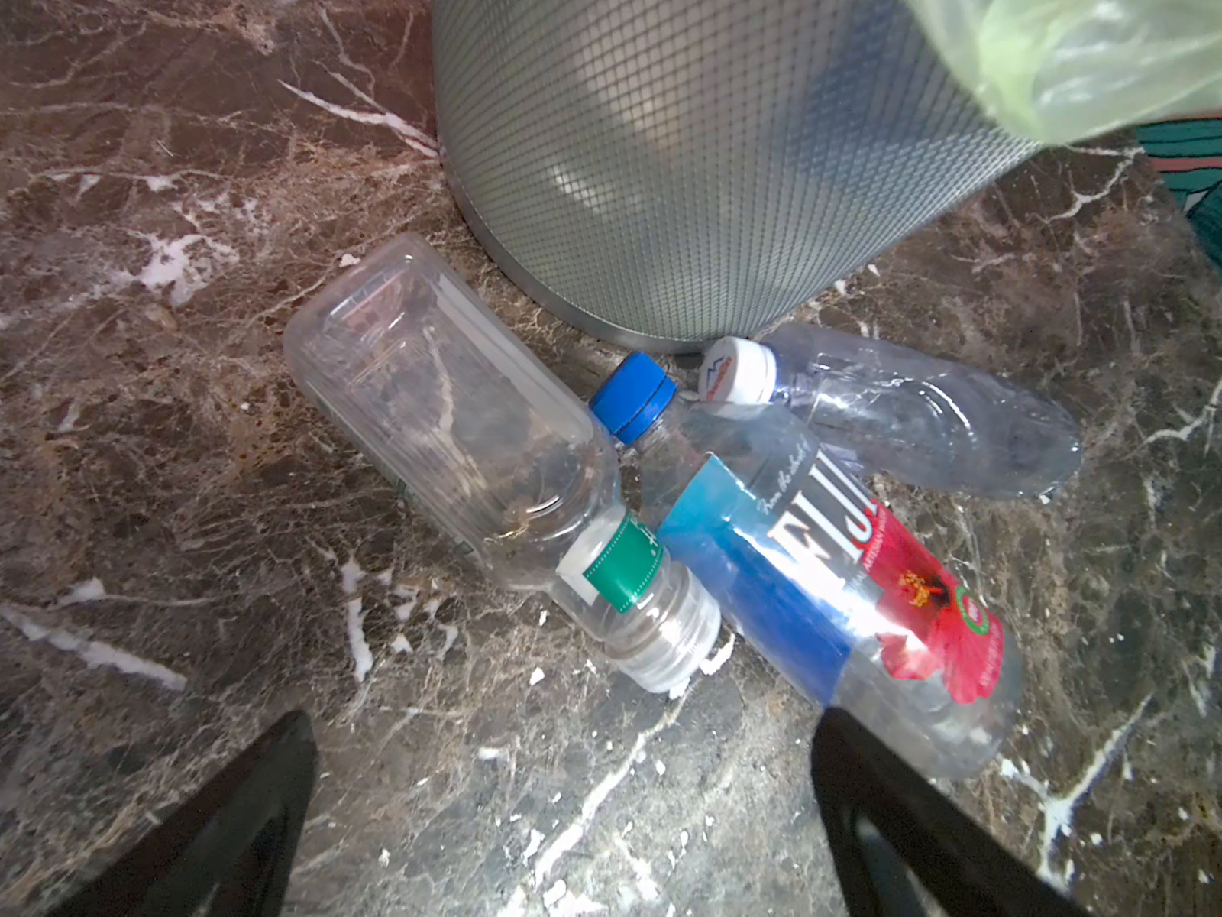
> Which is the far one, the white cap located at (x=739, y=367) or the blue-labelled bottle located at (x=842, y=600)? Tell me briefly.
The white cap.
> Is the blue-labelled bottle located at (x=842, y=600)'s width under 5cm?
No.
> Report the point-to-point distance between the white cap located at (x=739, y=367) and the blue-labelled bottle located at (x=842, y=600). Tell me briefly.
Roughly 9cm in a straight line.
